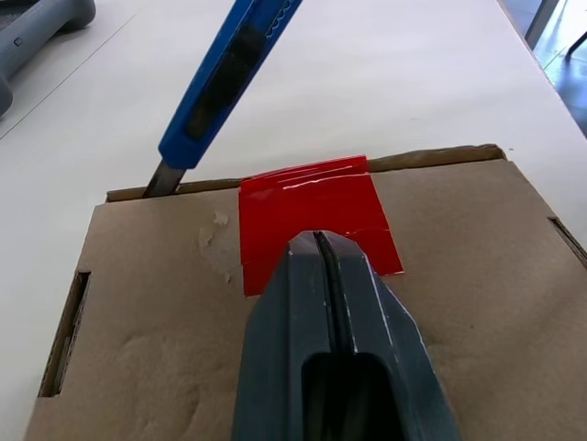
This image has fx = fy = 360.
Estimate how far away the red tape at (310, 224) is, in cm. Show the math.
Physical size: about 4.6 cm
Edge pixels: (239, 236), (383, 213)
Size in the image = sqrt((383 - 239)^2 + (236 - 213)^2) = 146 px
Distance = focal length * physical size / size in the image = 360 * 4.6 / 146 = 11.3 cm
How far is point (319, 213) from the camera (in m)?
0.115
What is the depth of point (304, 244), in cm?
8.1
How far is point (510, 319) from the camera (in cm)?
9.2
